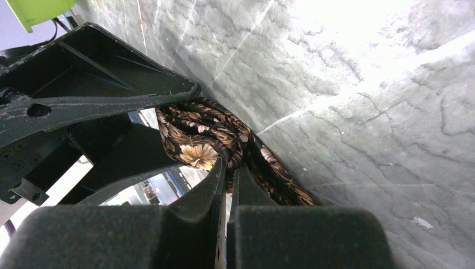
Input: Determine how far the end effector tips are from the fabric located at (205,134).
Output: About 2.5 centimeters straight-line.
